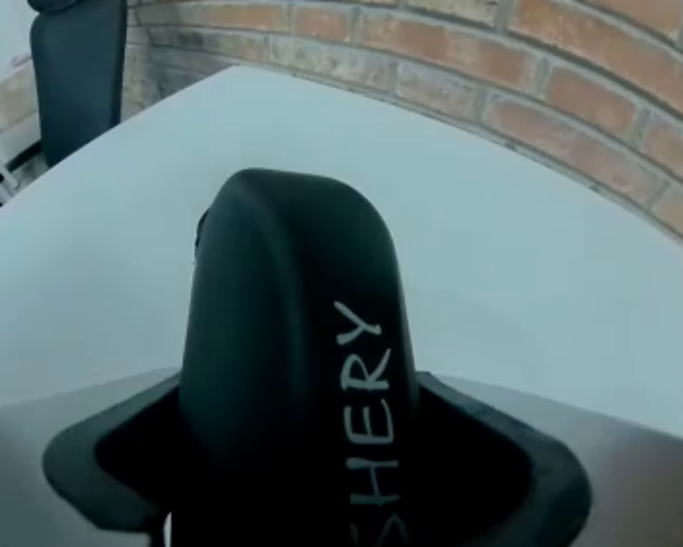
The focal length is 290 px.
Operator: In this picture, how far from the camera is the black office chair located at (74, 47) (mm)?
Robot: around 378mm
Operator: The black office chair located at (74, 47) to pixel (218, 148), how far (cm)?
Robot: around 56.0cm
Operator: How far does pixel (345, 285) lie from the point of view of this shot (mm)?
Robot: around 100mm
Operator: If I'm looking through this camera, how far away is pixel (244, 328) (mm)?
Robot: around 95mm
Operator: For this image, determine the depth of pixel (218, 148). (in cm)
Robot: around 32.0cm
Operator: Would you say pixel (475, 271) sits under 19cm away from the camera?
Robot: no
